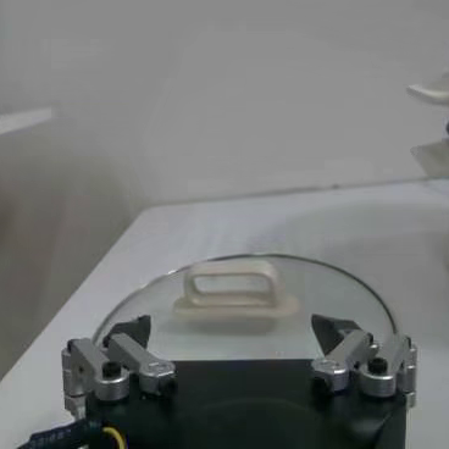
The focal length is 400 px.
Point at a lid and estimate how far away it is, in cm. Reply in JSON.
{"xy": [229, 308], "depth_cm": 36.7}
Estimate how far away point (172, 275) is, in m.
0.502
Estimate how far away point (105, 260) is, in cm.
57.7
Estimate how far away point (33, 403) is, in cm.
33.6
